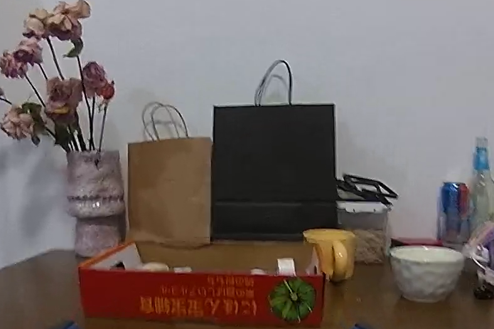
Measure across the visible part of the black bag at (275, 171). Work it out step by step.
Real span ≈ 25.5 cm
Endpoints: (211, 172), (336, 171)
Apparent span = √((336 - 211)² + (172 - 171)²) = 125 px
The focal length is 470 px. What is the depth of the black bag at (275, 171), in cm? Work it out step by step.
Distance from the camera = focal length · real span / apparent span = 470 · 25.5 / 125 = 95.9 cm
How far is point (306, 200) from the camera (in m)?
0.928
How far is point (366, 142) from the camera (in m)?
1.001
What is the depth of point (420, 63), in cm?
95.3
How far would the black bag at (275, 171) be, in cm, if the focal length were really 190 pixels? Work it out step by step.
Distance from the camera = focal length · real span / apparent span = 190 · 25.5 / 125 = 38.8 cm
